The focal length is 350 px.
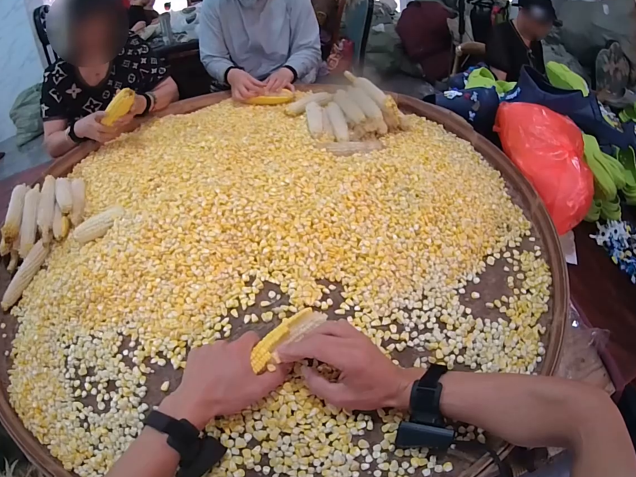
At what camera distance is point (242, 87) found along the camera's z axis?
97.0 centimetres

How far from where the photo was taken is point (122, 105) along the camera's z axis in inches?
29.05

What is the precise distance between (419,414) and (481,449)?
104mm

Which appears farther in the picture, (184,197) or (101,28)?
(101,28)

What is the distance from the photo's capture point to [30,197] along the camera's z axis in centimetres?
59.5

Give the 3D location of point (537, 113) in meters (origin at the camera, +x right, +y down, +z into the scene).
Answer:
(0.460, -0.263, 0.577)

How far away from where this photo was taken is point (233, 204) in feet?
1.962

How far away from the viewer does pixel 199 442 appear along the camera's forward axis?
32.9 cm

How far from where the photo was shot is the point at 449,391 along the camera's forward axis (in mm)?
334

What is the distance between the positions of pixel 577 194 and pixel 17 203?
1198 mm

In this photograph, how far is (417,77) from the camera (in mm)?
2605

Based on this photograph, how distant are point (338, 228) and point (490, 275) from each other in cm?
27.6

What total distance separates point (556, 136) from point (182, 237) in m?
0.732

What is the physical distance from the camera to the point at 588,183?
1.767ft

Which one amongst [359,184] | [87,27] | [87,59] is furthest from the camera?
[87,59]

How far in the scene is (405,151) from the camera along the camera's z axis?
780 mm

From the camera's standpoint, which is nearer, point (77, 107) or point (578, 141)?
point (578, 141)

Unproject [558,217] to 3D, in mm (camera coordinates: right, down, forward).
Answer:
(489, -50, 573)

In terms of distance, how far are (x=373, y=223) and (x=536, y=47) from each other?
1405 millimetres

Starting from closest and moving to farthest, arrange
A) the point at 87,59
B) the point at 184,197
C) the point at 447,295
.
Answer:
the point at 447,295, the point at 184,197, the point at 87,59

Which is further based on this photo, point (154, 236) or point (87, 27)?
point (87, 27)

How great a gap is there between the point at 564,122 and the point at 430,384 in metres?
0.590

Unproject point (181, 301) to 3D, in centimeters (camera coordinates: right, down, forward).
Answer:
(-20.8, 9.4, 49.0)
